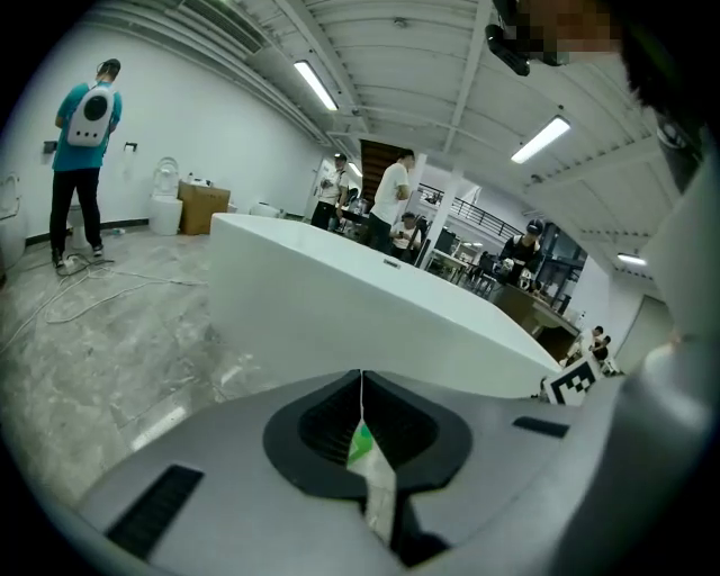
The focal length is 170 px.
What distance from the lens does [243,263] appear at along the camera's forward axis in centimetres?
52.2

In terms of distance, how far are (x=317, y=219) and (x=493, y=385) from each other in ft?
9.968

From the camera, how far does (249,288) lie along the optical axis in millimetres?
542

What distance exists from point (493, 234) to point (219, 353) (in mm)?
9360

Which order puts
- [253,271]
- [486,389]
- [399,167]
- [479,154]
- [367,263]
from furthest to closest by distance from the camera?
[479,154] > [399,167] > [367,263] > [253,271] > [486,389]

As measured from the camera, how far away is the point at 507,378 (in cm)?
35.8

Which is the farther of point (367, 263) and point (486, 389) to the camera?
point (367, 263)

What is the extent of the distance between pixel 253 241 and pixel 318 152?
5335 millimetres

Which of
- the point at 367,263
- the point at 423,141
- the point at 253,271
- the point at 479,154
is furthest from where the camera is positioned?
the point at 423,141

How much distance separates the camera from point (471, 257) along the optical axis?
23.032ft

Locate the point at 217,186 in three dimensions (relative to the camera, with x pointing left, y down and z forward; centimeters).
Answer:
(247.5, -178.6, 220.1)

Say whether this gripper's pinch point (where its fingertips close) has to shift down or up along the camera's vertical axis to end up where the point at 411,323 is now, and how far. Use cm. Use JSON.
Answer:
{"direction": "down", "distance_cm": 3.4}

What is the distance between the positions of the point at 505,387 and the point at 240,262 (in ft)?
3.106

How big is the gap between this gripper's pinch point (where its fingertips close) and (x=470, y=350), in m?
0.396

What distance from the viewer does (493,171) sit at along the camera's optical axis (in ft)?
8.418

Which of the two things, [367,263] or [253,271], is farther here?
[367,263]

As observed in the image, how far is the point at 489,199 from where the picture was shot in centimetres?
586.8

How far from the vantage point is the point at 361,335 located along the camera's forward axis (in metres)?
0.452

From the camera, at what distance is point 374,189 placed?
16.074 feet

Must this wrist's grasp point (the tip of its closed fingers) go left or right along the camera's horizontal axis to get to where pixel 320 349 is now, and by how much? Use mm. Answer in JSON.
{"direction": "left", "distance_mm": 130}

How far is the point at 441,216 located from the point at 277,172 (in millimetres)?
3755

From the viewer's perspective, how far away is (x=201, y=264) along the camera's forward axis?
117.3 cm

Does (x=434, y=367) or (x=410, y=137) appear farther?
(x=410, y=137)

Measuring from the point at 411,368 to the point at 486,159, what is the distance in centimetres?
411.5

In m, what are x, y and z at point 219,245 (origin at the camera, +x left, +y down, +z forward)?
(0.540, -0.164, 0.544)

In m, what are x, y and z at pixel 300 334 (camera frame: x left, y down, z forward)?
(0.186, 0.151, 0.519)

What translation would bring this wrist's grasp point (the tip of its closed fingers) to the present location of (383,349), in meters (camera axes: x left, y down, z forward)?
(-0.057, 0.114, 0.333)
